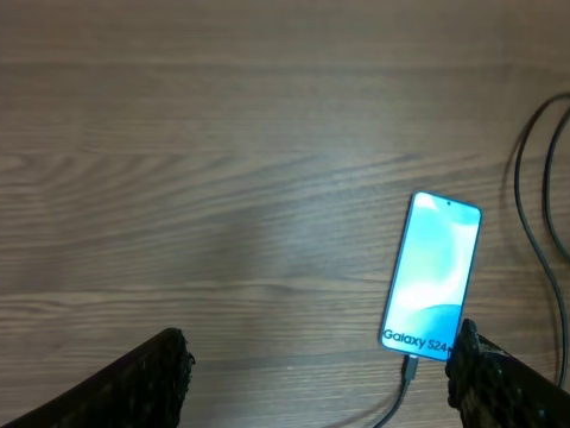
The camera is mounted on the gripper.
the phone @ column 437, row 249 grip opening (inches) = 2.9
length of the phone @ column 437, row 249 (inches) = 6.2
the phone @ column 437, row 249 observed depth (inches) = 15.2
